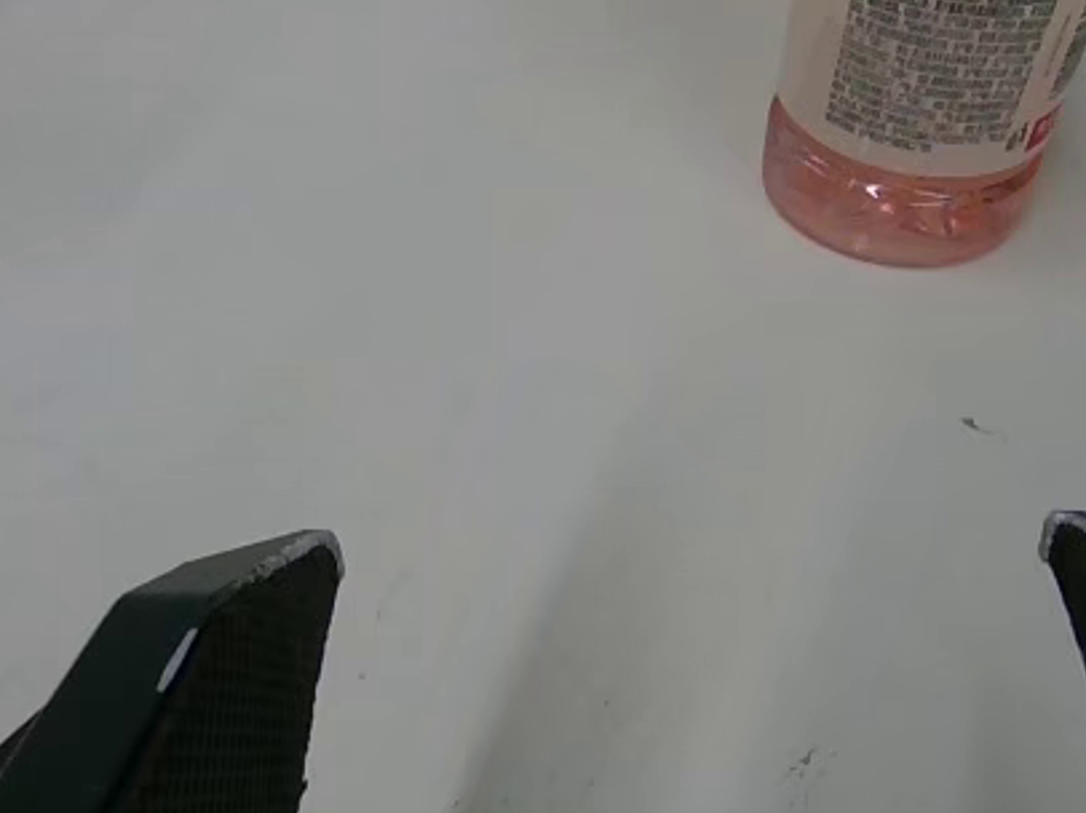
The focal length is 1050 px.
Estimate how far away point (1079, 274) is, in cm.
23.1
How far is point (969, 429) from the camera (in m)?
0.20
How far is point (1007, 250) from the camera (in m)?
0.24
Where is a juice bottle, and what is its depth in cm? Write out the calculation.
Position in the image: (942, 44)
Edges: (789, 13), (1076, 65)
Apparent size = √((1076 − 789)² + (65 − 13)²) = 292 px
Physical size ≈ 5.9 cm
Distance = focal length × physical size ÷ apparent size = 1050 × 5.9 ÷ 292 = 21.2 cm
